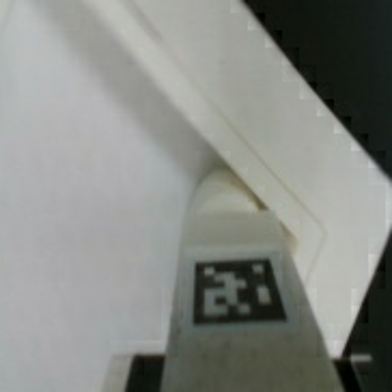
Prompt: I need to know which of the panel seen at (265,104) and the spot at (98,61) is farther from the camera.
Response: The spot at (98,61) is further.

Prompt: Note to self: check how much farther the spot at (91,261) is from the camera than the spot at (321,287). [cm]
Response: My estimate is 2.8 centimeters.

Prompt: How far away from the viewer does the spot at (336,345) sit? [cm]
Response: It's about 12.4 centimeters away.

